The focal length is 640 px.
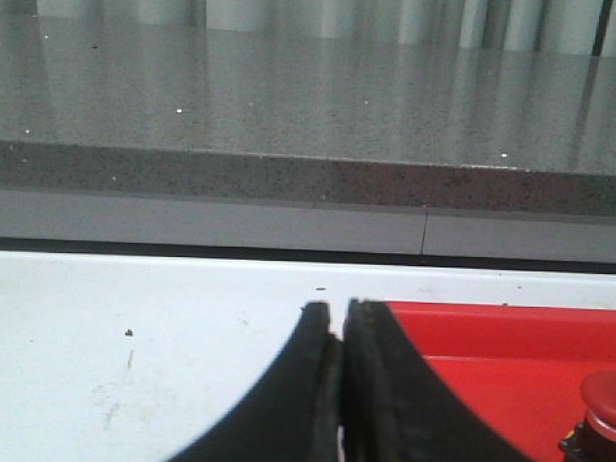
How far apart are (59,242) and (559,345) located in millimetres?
406

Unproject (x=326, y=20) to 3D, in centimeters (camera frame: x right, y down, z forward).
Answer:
(3.2, -35.6, 106.7)

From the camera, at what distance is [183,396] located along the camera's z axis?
39.2cm

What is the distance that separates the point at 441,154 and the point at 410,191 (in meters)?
0.045

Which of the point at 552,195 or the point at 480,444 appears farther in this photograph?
the point at 552,195

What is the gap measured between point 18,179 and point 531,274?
431mm

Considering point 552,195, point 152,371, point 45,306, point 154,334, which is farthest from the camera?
point 552,195

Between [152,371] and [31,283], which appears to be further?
[31,283]

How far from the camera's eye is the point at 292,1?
109.0 cm

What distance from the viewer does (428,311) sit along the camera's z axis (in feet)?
1.406

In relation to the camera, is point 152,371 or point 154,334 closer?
point 152,371

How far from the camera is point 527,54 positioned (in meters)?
1.060

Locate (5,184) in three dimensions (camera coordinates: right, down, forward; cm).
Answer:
(-23.9, -3.7, 52.9)

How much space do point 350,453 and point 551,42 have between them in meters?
1.147

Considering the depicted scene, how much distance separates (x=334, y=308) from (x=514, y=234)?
17.8 cm

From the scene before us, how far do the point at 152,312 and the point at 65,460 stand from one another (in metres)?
0.141

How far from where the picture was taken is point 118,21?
110.6 cm

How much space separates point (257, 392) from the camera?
8.8 centimetres

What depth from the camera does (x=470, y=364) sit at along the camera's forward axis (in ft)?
1.391

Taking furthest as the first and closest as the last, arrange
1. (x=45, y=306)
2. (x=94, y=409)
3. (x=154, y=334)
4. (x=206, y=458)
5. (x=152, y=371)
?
1. (x=45, y=306)
2. (x=154, y=334)
3. (x=152, y=371)
4. (x=94, y=409)
5. (x=206, y=458)

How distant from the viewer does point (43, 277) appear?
51.4 cm

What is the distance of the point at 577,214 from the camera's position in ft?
1.731

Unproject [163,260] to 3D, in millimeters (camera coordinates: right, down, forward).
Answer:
(-120, 24, 545)
